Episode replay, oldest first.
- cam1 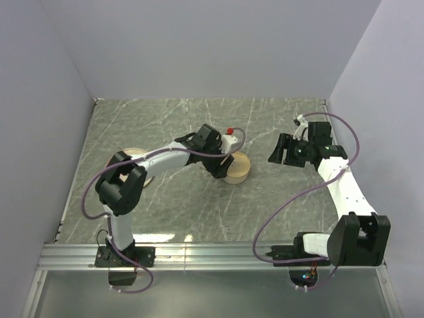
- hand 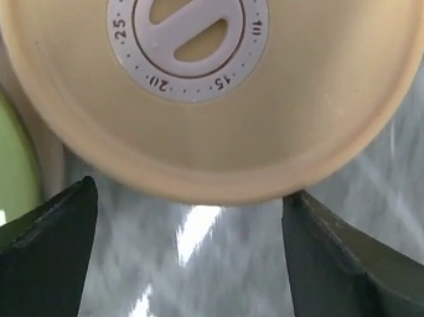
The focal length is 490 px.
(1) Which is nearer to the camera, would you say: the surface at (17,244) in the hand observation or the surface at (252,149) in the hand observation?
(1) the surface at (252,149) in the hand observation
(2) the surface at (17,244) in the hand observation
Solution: (2) the surface at (17,244) in the hand observation
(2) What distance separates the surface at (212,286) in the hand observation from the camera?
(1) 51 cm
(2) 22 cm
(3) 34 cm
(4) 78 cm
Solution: (2) 22 cm
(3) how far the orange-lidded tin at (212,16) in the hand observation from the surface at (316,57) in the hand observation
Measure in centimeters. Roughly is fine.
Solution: 3 cm
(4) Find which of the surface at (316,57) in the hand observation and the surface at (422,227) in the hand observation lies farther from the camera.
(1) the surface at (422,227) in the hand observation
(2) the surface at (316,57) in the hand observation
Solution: (1) the surface at (422,227) in the hand observation
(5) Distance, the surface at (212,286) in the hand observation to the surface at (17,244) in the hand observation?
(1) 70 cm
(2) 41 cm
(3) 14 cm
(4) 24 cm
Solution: (3) 14 cm
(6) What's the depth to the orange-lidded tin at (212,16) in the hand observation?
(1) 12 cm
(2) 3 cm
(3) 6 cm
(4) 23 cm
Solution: (1) 12 cm
